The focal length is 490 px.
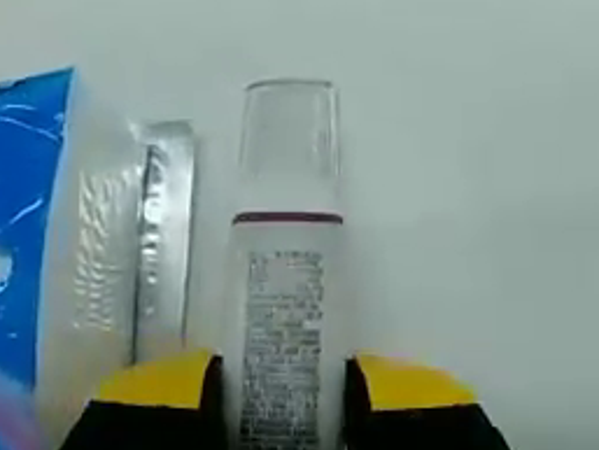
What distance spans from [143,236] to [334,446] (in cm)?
8.1

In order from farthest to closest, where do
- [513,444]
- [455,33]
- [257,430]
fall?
[455,33], [513,444], [257,430]

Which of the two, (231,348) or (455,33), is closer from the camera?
(231,348)

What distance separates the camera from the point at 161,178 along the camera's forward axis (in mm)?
146

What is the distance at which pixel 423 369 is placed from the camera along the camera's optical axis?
103mm

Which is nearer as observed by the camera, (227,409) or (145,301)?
(227,409)

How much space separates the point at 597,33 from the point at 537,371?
12.9 cm

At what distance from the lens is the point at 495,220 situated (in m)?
0.14

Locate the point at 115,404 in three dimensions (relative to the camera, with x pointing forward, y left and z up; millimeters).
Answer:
(87, 35, -36)

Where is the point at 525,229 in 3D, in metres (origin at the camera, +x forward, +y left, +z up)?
(0.139, -0.069, -0.004)

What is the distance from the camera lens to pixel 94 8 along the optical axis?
0.543 feet

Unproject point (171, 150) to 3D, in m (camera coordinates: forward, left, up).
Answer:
(0.149, 0.040, 0.023)

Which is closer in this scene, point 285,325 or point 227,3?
point 285,325

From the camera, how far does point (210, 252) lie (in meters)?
0.14

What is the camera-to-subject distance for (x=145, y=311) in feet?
0.45

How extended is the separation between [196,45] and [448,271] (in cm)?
11.1

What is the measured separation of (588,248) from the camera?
0.14 meters

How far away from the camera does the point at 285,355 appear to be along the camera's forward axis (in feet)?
0.34

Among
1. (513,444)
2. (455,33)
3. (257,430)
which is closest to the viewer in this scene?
(257,430)

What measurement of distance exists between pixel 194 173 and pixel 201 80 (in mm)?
33

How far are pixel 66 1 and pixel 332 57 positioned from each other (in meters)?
0.11

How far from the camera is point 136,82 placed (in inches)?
6.12

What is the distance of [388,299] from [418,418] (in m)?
0.05
